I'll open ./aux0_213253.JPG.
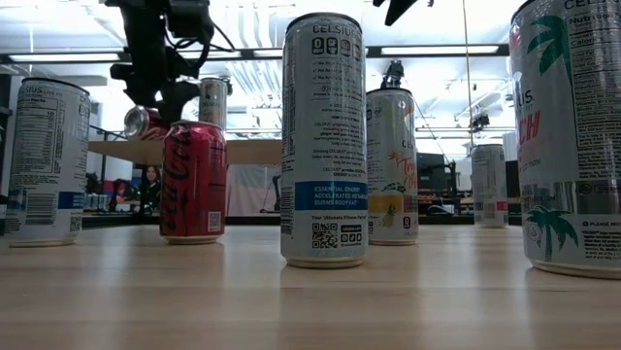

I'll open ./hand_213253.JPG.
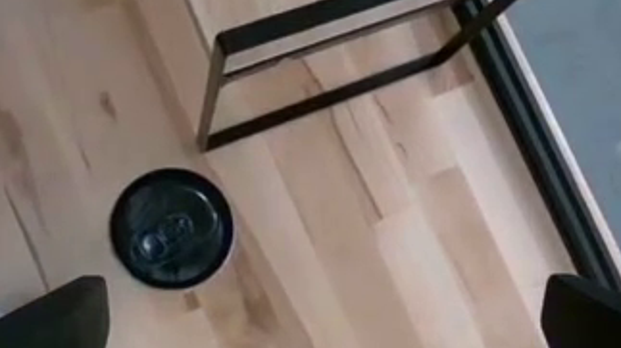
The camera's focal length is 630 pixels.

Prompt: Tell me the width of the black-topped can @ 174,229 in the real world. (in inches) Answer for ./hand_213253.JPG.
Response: 2.1

